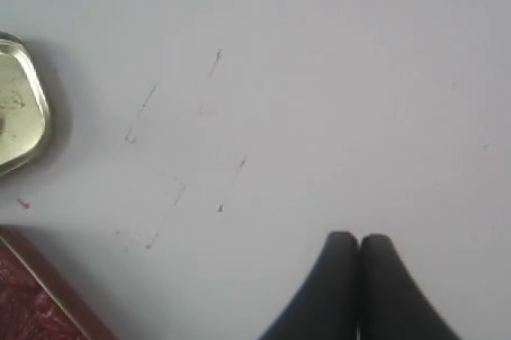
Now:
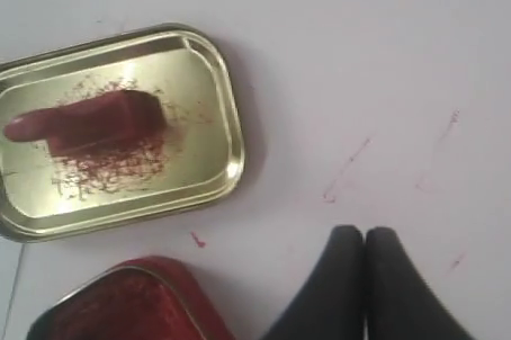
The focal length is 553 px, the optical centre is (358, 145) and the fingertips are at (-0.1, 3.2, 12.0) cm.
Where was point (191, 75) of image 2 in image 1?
[6, 72]
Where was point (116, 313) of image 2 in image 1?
out of view
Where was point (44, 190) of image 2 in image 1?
out of view
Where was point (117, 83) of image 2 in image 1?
out of view
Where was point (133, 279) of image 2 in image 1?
out of view
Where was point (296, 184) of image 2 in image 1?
[101, 135]
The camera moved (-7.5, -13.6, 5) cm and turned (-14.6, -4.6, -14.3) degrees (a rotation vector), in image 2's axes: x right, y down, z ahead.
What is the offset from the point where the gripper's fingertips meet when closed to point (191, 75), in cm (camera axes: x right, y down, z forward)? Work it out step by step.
Match in image 1: (6, 72)
Lens distortion: small
Corrected for the turn = (6, 72) rotated by (14.6, 4.6, 14.3) degrees = (85, -157)
Shift in y = -157 - 75 = -232 px
Pixels from centre = -157 - 145 = -302 px
Depth = (focal length * move down - pixels from centre * move ahead) / shift = (553 * (-13.6) - (-302) * 5) / (-232) = (-7520.8 - (-1510)) / (-232) = -6010.8 / (-232) = 25.9 cm
Right of the camera = (x - centre x) * depth / focal length = (191 - 358) * 25.9 / 553 = -7.8 cm
Down from the camera = (y - centre y) * depth / focal length = (75 - 145) * 25.9 / 553 = -3.3 cm
From the fingertips = (right, down, depth) - fingertips = (-7.8, -3.3, 25.9) - (-0.1, 3.2, 12.0) = (-7.7, -6.5, 13.9) cm
If I closed now, would that point be between the fingertips? no
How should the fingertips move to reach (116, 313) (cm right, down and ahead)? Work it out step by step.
Match in image 1: out of view, so can't triangulate
Estimated depth ≈ 25.6 cm
Right of the camera = (x - centre x) * depth / focal length = (116 - 358) * 25.6 / 553 = -11.2 cm
Down from the camera = (y - centre y) * depth / focal length = (313 - 145) * 25.6 / 553 = 7.8 cm
From the fingertips = (right, down, depth) - fingertips = (-11.2, 7.8, 25.6) - (-0.1, 3.2, 12.0) = (-11.1, 4.6, 13.6) cm
If I closed now, would that point be between the fingertips? no
